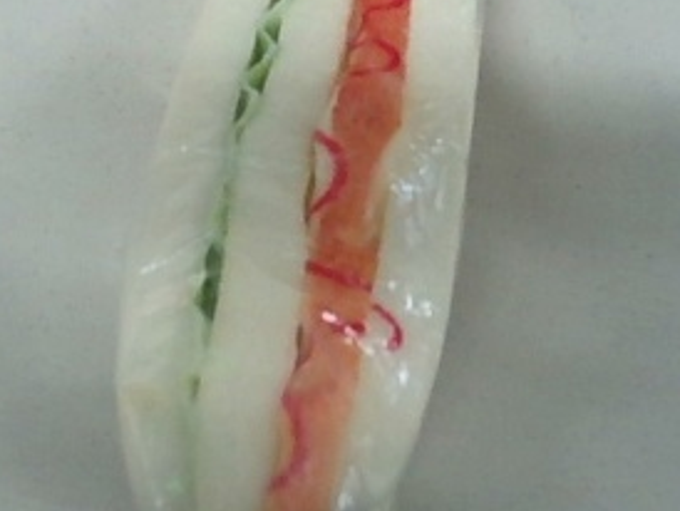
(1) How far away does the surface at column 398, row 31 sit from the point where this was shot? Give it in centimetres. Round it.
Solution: roughly 16 centimetres
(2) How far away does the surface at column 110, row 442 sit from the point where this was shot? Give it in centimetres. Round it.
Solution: roughly 23 centimetres
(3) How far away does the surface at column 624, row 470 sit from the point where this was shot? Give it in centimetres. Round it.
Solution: roughly 23 centimetres
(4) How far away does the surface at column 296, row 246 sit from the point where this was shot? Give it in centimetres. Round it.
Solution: roughly 14 centimetres
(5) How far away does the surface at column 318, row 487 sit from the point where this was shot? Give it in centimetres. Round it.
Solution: roughly 13 centimetres
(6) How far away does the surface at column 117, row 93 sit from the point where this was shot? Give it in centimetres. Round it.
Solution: roughly 20 centimetres
